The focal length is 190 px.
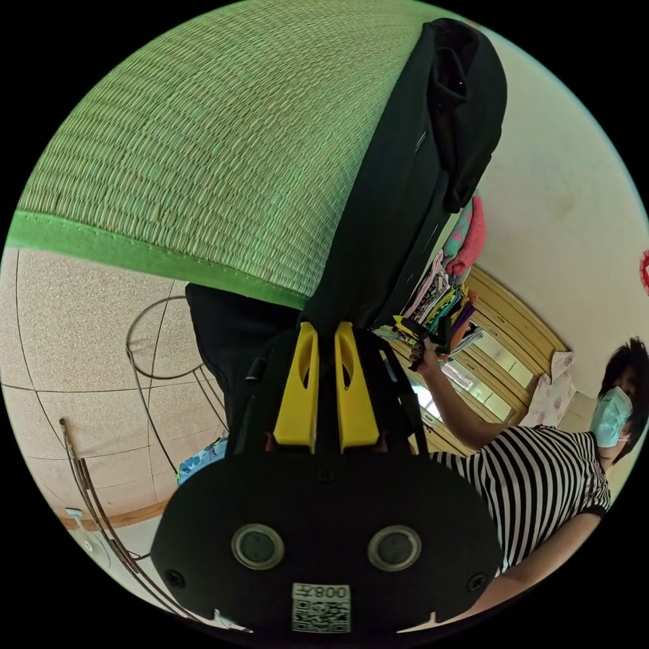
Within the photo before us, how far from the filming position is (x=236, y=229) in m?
0.132

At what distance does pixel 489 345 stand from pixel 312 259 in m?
1.974

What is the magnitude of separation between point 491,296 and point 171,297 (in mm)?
2344

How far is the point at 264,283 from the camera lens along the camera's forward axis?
18.3 centimetres

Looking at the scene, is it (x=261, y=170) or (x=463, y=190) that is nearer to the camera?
(x=261, y=170)

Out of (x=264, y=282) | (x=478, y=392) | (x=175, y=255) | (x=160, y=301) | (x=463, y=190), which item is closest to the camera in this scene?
(x=175, y=255)

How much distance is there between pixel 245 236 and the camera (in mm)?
142

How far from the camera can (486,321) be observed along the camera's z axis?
54.84 inches

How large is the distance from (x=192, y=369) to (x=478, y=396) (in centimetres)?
239.5

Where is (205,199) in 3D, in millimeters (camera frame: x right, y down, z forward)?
(-85, -91, 98)

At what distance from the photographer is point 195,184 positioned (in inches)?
3.38

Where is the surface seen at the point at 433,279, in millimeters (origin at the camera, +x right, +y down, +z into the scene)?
(610, -293, 973)

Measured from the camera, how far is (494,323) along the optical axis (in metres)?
1.359

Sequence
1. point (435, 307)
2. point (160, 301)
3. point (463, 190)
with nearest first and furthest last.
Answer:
point (463, 190)
point (160, 301)
point (435, 307)

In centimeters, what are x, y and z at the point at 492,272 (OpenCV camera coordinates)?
(154.4, -54.5, 132.0)

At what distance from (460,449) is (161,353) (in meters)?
2.622

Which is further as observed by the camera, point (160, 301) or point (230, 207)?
point (160, 301)

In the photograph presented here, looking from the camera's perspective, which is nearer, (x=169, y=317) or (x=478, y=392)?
(x=169, y=317)

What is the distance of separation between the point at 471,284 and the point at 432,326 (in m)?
0.951

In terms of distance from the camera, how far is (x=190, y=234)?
10.4cm

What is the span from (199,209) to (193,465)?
535 millimetres

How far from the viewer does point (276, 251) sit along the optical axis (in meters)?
0.176

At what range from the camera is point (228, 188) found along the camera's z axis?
10.5 cm
